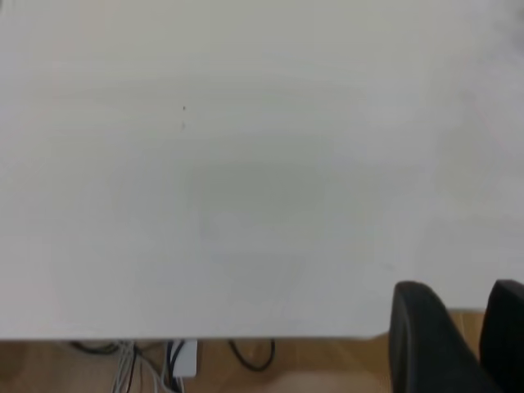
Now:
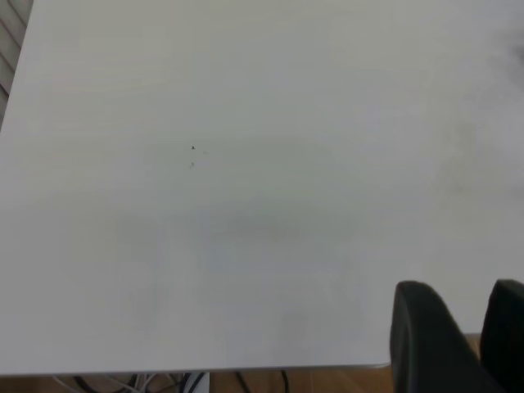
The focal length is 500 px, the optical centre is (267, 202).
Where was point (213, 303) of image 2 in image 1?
[204, 272]
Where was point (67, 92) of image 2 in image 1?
[56, 47]
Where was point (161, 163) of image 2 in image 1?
[154, 126]
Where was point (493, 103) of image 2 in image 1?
[498, 75]
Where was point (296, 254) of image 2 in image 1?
[290, 225]
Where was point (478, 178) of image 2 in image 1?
[478, 152]
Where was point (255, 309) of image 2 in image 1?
[246, 279]
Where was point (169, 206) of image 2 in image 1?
[161, 172]
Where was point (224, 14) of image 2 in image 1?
out of view
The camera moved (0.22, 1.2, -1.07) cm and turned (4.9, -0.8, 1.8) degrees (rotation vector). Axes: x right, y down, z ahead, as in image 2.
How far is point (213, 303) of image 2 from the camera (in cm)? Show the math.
In image 1: (204, 272)
Lens distortion: small
Corrected for the turn = (204, 272) rotated by (-4.9, 0.8, -1.8) degrees = (213, 318)
Disparity in y = 318 - 303 = 15 px
Pixels from centre = 318 - 202 = 116 px
Depth = (focal length * move down - pixels from centre * move ahead) / disparity = (500 * 1.2 - 116 * (-1.07)) / 15 = (600 - (-124.12)) / 15 = 724.12 / 15 = 48.3 cm
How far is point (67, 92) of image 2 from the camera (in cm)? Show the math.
In image 1: (56, 47)
Lens distortion: small
Corrected for the turn = (56, 47) rotated by (-4.9, 0.8, -1.8) degrees = (65, 100)
Disparity in y = 100 - 92 = 8 px, too small to triangulate
Depth by eye: about 59.7 cm
